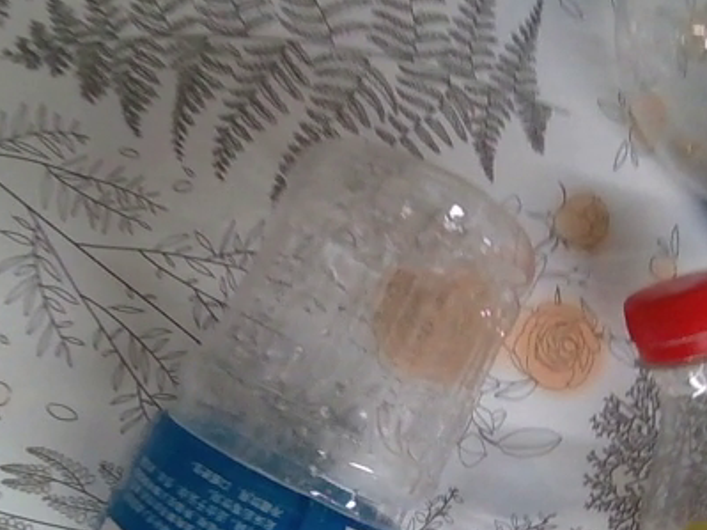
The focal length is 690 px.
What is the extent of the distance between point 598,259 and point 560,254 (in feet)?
0.042

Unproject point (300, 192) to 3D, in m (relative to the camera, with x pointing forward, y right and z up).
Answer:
(0.198, -0.015, 0.021)

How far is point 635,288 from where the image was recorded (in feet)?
0.731

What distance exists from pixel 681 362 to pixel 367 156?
0.101 metres

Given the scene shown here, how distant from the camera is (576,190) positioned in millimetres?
221

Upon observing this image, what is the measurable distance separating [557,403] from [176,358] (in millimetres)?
115

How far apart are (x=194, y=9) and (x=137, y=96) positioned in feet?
0.098

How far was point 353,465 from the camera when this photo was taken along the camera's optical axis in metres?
0.194

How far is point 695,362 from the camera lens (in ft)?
0.591

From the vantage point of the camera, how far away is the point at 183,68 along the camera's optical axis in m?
0.193

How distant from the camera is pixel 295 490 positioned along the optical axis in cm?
13.0

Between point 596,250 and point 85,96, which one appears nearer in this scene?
point 85,96

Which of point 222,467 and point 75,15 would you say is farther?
point 75,15

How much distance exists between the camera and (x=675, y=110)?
202 mm

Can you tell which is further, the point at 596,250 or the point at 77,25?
the point at 596,250

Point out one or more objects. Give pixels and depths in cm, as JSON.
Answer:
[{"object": "red-capped bottle", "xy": [691, 394], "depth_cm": 18.9}]

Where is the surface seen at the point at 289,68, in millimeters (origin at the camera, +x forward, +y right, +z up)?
(201, -19, 56)

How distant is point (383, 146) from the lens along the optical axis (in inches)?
8.11
